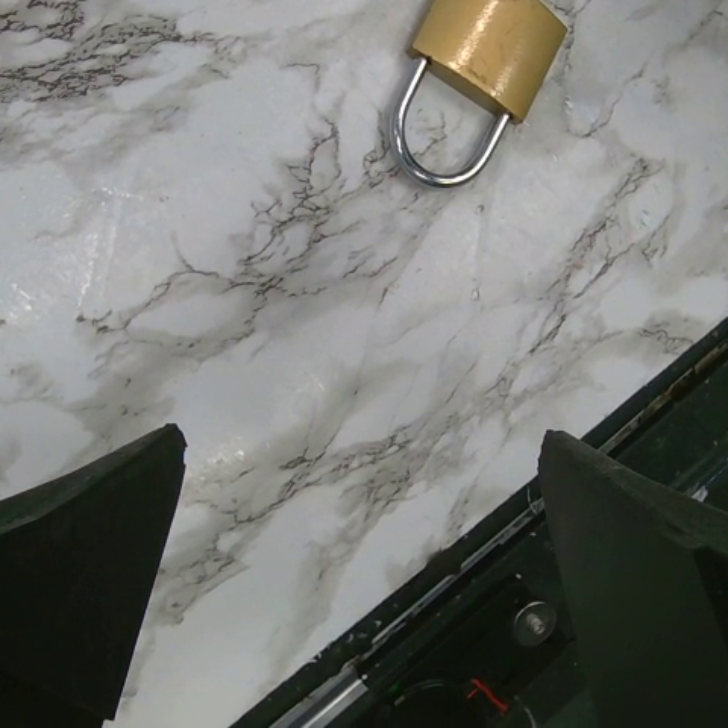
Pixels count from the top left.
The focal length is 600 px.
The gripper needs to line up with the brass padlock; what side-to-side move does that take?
0.056 metres right
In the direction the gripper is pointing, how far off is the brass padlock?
about 0.212 metres
